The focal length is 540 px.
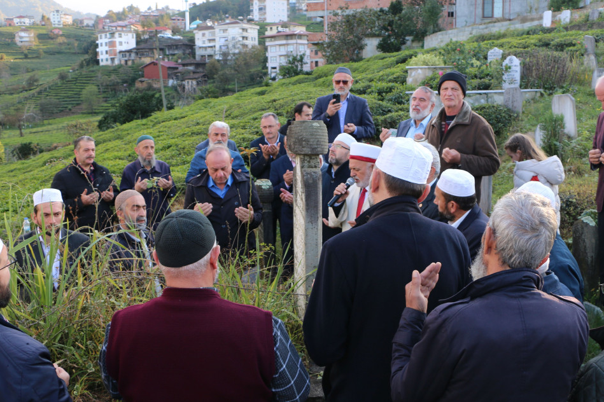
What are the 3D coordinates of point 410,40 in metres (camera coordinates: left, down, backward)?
(-7.17, -10.59, -35.86)

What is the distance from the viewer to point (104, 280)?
10.3 ft

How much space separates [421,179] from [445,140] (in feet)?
9.20

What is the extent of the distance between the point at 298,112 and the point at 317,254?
3223mm

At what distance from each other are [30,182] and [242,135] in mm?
8499

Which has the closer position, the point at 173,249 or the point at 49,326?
the point at 173,249

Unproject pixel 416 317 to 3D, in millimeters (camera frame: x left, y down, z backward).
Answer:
(-452, 461, -2136)

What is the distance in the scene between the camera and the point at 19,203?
4.23 meters

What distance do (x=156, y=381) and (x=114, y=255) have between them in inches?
70.4

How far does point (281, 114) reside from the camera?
1814cm

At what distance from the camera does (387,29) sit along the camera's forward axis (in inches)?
1426

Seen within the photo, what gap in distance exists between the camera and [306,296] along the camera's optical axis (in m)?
3.48

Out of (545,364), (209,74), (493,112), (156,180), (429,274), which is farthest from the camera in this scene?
(209,74)

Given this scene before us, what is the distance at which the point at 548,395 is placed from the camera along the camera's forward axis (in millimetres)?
1850

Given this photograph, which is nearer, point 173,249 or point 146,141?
point 173,249

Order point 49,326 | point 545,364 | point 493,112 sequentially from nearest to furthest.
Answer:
point 545,364 → point 49,326 → point 493,112

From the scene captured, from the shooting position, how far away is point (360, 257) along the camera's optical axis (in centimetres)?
235

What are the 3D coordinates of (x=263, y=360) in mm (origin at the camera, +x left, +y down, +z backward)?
(148, 617, -2087)

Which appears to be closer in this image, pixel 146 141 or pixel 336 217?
pixel 336 217

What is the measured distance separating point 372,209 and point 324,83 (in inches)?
982

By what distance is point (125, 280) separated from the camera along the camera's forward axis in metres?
3.29

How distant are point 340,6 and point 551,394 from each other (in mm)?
45093

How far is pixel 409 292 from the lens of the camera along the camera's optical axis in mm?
2164
